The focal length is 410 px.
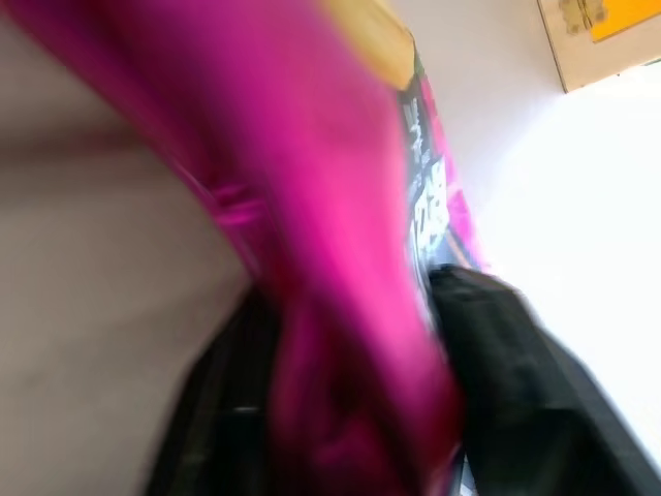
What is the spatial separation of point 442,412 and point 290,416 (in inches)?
0.88

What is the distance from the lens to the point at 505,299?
0.068 m

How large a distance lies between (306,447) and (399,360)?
0.062 ft

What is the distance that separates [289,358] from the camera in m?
0.061

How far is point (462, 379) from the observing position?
2.39 inches

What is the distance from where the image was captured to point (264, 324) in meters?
0.065

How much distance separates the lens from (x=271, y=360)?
0.061 m

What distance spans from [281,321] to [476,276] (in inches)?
1.49

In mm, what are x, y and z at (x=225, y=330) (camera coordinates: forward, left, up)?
(66, 16, -13)

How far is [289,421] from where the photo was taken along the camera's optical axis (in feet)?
0.194

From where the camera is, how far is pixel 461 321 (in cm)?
6.4

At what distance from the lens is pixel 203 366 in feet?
0.205

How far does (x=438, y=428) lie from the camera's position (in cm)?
5.9

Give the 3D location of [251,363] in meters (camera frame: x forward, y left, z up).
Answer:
(0.061, 0.011, -0.017)

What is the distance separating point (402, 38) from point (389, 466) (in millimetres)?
86

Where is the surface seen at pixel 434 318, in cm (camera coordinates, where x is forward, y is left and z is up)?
(6.6, -1.8, -1.2)
